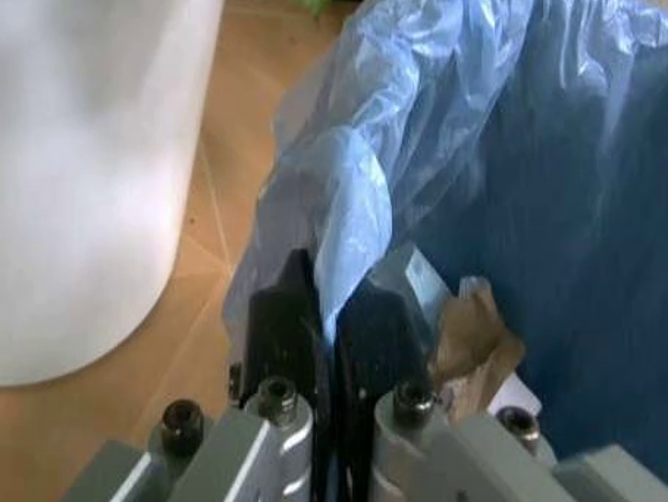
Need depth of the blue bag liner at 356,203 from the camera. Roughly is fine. 0.11 m
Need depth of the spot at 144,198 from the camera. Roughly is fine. 0.38 m
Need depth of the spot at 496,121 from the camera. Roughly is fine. 0.21 m
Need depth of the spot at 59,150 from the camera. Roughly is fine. 0.28 m
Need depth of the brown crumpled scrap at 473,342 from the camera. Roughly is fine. 0.28 m
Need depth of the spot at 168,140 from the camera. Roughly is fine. 0.37 m
